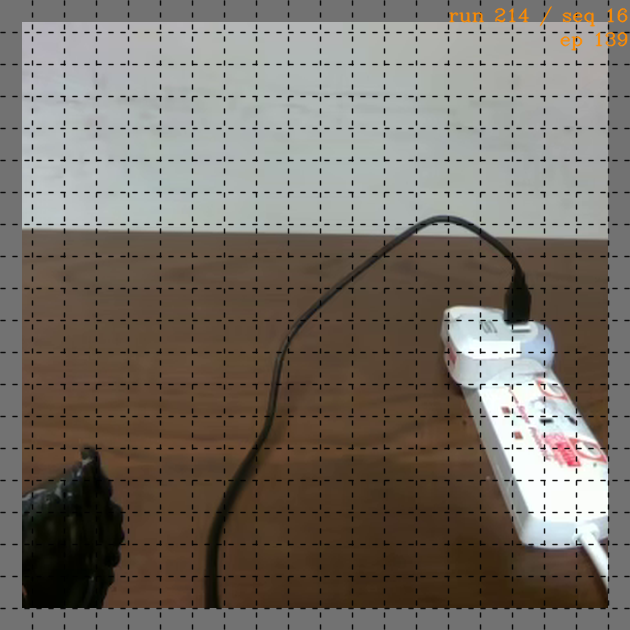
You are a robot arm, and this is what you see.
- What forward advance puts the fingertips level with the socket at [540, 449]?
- Something like 0.167 m.
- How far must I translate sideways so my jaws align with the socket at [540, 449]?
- From here, 0.098 m to the right.
